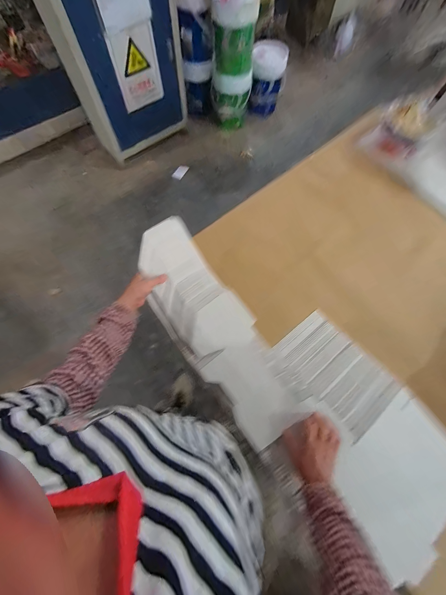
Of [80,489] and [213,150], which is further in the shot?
[213,150]

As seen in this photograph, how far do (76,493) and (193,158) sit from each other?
7.864 feet

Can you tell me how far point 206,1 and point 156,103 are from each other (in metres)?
0.676

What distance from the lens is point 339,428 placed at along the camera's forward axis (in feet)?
1.825

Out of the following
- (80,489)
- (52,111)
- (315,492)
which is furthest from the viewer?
(52,111)

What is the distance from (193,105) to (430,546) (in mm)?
2894

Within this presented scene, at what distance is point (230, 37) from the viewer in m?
1.674

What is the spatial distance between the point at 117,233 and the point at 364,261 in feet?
5.825

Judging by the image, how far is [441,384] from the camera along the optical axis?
0.743m

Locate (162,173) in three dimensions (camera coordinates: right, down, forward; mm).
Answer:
(-531, -1088, 2044)

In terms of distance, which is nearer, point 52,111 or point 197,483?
point 197,483

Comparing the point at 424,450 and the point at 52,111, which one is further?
the point at 52,111

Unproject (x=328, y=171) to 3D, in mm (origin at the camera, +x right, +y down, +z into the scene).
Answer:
(331, -394, 728)

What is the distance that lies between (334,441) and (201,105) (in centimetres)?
267.2

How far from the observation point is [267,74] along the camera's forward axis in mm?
1915

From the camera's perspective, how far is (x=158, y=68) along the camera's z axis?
1.621 meters

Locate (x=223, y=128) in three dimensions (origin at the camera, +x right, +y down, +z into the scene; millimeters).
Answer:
(7, -1684, 2311)

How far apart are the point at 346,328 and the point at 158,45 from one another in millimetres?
2064

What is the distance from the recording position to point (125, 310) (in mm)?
518

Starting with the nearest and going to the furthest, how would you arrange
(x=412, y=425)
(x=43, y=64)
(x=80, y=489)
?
1. (x=80, y=489)
2. (x=412, y=425)
3. (x=43, y=64)

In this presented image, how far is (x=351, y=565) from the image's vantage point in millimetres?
305

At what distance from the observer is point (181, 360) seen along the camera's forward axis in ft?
4.429

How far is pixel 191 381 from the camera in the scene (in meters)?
1.288
